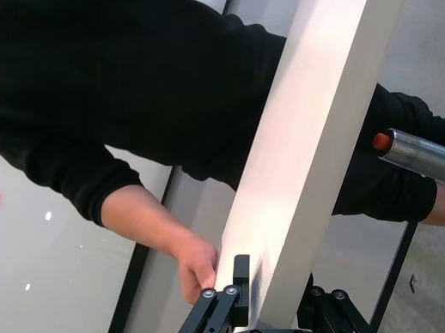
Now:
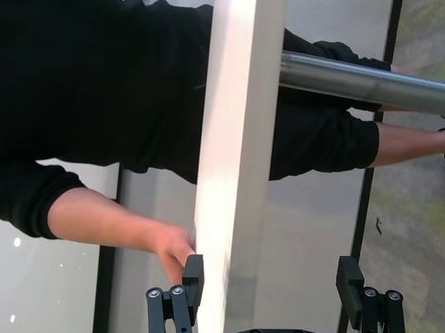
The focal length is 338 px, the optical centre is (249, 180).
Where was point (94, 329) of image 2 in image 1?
[111, 323]
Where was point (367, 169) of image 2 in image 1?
[410, 223]
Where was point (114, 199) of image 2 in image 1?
[160, 202]
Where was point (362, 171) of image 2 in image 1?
[406, 224]
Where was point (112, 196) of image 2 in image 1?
[159, 198]
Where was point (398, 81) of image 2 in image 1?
out of view
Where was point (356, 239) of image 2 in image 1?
[386, 291]
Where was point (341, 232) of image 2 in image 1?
[371, 280]
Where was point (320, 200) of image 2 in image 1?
[357, 244]
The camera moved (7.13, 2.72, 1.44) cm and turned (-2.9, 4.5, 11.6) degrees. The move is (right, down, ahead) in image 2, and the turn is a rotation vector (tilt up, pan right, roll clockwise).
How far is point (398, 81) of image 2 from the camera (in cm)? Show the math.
Match in image 1: out of view, so can't triangulate
Estimated depth ≈ 28.3 cm
